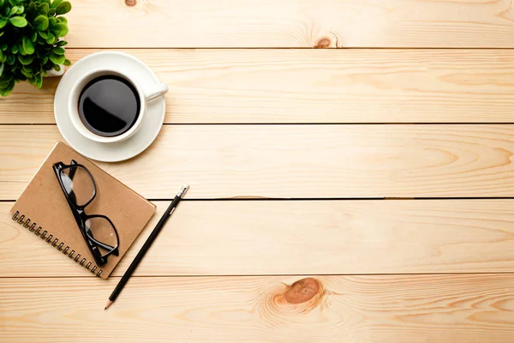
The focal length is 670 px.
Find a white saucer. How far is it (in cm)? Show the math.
Location: (116, 147)
Opposite edges: (96, 52), (122, 159)
Apparent span = √((122 - 96)² + (159 - 52)²) = 110 px
Physical span ≈ 13.9 cm
Depth = focal length × physical span / apparent span = 670 × 13.9 / 110 = 84.7 cm
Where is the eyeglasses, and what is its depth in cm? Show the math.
Location: (79, 201)
Opposite edges: (62, 162), (106, 262)
Apparent span = √((106 - 62)² + (262 - 162)²) = 109 px
Physical span ≈ 13.9 cm
Depth = focal length × physical span / apparent span = 670 × 13.9 / 109 = 85.4 cm
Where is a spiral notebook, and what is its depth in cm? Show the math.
Location: (61, 219)
Opposite edges: (21, 195), (141, 229)
Apparent span = √((141 - 21)² + (229 - 195)²) = 125 px
Physical span ≈ 15.9 cm
Depth = focal length × physical span / apparent span = 670 × 15.9 / 125 = 85.2 cm
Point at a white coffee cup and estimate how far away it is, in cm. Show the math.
Location: (140, 93)
Opposite edges: (68, 111), (167, 91)
Apparent span = √((167 - 68)² + (111 - 91)²) = 101 px
Physical span ≈ 12.2 cm
Depth = focal length × physical span / apparent span = 670 × 12.2 / 101 = 80.9 cm
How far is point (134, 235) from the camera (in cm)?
86.4
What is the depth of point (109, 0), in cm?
87.3
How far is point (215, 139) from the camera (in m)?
0.88
